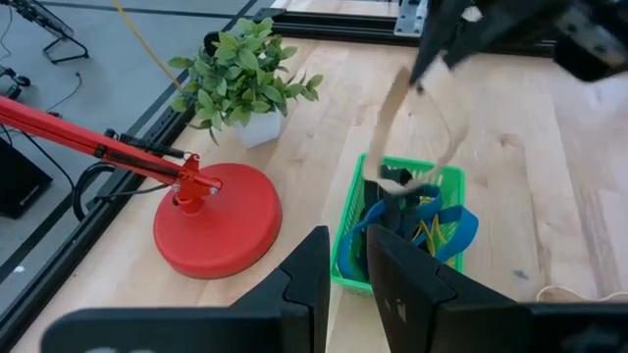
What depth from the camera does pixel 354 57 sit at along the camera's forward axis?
58.1 cm

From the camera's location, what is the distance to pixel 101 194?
15.88 inches

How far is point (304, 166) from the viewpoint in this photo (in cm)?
42.9

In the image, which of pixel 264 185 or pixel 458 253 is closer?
pixel 458 253

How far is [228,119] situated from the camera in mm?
359

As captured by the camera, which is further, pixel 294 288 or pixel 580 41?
pixel 580 41

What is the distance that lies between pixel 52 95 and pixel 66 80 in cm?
17.5

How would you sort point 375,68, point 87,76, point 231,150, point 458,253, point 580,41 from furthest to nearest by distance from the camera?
point 87,76, point 375,68, point 231,150, point 458,253, point 580,41

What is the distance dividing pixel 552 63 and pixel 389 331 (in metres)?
0.62

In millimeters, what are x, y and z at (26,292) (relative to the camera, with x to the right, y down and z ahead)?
(-300, 116, 324)

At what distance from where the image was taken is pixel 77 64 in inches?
92.91

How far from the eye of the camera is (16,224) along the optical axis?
143.9cm

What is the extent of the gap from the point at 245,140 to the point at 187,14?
288.1cm

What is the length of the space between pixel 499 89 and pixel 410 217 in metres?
0.31

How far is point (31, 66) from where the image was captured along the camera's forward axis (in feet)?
7.82

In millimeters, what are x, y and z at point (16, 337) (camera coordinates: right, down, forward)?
(-298, 156, 313)

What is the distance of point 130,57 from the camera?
2365 millimetres

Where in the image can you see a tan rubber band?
(394, 106)
